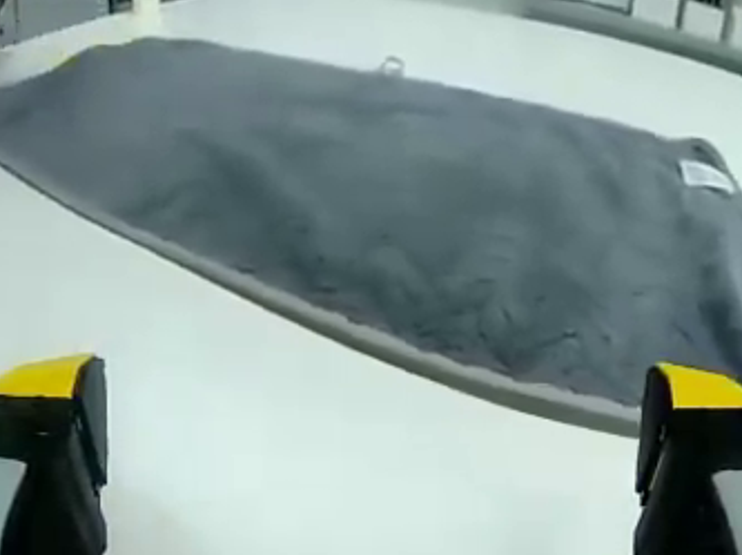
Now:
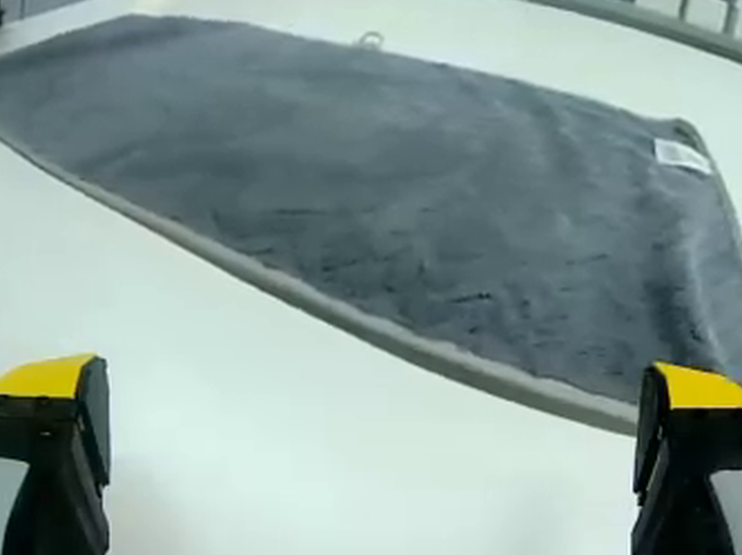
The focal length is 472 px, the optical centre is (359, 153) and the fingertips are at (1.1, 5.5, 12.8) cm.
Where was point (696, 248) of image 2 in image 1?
[738, 267]
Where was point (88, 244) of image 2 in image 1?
[94, 264]
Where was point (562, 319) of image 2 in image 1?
[605, 341]
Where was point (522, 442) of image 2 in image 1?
[537, 454]
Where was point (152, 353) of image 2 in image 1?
[160, 368]
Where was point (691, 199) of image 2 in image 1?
[724, 219]
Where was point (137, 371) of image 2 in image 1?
[143, 389]
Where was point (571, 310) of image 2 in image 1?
[614, 332]
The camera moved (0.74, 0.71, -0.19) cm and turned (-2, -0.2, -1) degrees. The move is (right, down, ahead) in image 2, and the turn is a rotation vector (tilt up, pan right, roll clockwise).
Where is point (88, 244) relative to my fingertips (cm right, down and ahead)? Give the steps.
In image 1: (94, 264)
Lens distortion: too large to triangulate
Depth ≈ 20.3 cm
Right of the camera ≈ -13.4 cm
Down from the camera ≈ 4.5 cm
Offset = (right, down, depth) - fingertips = (-13.4, 4.5, 20.3) - (1.1, 5.5, 12.8) = (-14.5, -1.0, 7.5) cm
Between the fingers? no
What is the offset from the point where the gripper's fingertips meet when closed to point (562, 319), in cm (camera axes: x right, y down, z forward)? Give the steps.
In image 1: (605, 341)
Lens distortion: too large to triangulate
Depth ≈ 17.6 cm
Right of the camera ≈ 8.5 cm
Down from the camera ≈ 6.9 cm
Offset = (right, down, depth) - fingertips = (8.5, 6.9, 17.6) - (1.1, 5.5, 12.8) = (7.4, 1.4, 4.8) cm
Between the fingers? no
